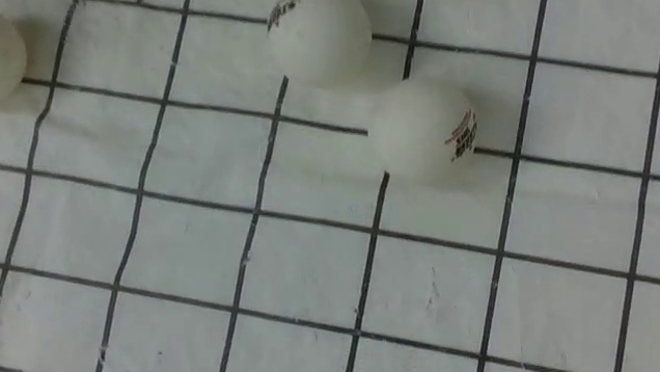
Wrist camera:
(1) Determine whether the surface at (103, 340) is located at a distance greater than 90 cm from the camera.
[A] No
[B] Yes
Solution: A
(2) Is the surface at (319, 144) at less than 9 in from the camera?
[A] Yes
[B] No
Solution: B
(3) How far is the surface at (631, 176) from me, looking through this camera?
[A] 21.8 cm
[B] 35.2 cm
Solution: B
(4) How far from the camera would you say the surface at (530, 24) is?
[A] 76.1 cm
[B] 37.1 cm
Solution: B
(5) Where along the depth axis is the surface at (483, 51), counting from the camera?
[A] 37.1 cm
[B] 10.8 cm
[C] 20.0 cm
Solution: A
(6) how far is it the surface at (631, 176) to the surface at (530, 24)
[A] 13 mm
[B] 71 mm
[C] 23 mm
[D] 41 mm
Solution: B
